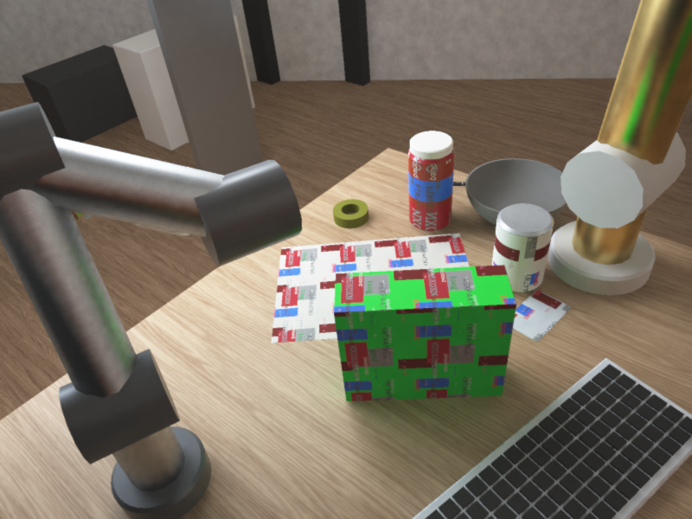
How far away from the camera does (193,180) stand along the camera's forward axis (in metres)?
0.486

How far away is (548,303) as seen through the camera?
77.9cm

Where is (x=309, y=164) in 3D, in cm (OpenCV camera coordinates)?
(-17.3, -44.6, 261.1)

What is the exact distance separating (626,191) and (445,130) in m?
2.160

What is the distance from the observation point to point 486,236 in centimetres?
90.4

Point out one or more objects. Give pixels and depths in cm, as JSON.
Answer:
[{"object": "jar", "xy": [431, 180], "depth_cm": 85.7}, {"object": "card", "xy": [538, 315], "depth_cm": 76.3}, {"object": "bowl", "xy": [514, 187], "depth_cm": 97.4}]

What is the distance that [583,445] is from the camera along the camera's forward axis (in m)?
0.595

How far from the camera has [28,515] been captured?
60.7cm

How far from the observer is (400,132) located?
2.772 m

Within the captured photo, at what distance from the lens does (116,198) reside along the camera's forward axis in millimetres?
465

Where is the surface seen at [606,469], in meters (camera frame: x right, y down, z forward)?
(0.269, 0.217, 0.572)

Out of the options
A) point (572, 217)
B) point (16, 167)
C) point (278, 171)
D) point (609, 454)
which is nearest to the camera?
point (16, 167)

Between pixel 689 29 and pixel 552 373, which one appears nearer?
pixel 689 29

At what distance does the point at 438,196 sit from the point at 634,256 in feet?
0.966

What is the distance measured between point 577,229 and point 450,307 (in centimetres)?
32.4

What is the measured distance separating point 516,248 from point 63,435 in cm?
62.6

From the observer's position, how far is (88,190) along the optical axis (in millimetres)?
457
